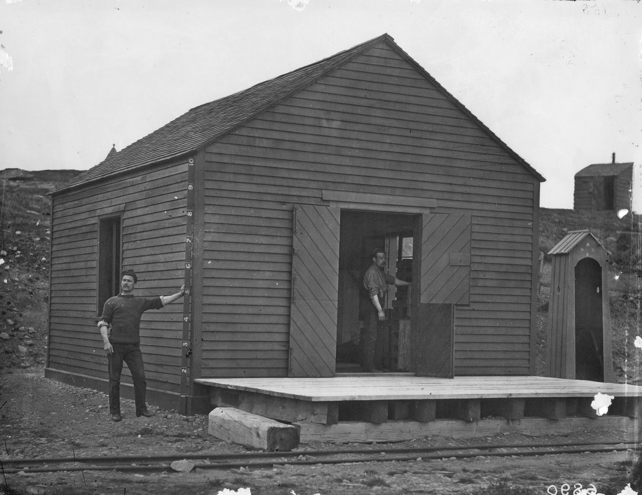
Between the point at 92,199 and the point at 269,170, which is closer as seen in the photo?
the point at 269,170

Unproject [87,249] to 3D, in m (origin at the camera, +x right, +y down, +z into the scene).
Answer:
(-4.06, 0.03, 14.30)

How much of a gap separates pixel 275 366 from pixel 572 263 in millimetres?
5146

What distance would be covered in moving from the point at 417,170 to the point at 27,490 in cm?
746

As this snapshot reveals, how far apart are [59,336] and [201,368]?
18.7ft

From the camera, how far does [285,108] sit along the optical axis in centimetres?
1144

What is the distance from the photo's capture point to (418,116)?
1237cm

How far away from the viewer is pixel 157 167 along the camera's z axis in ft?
39.0

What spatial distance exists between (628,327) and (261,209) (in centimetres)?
1804

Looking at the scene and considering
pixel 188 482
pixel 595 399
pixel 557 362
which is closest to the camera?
pixel 188 482

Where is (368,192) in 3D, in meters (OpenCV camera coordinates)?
(0.68, -0.79, 11.85)

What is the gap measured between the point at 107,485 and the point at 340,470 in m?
2.14

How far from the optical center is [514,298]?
1291 centimetres

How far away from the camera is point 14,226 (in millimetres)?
28031

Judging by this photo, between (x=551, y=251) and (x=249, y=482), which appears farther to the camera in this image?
(x=551, y=251)

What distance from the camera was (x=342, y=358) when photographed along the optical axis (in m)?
15.2

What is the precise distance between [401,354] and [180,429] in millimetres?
4664

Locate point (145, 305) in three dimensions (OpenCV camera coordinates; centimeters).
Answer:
(-227, 75, 1067)

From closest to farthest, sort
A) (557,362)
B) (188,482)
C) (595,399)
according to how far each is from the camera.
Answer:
(188,482)
(595,399)
(557,362)

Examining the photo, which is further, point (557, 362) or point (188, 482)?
point (557, 362)

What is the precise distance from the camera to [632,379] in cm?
2003

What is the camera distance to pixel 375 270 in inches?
499

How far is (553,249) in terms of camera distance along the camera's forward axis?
13617 mm
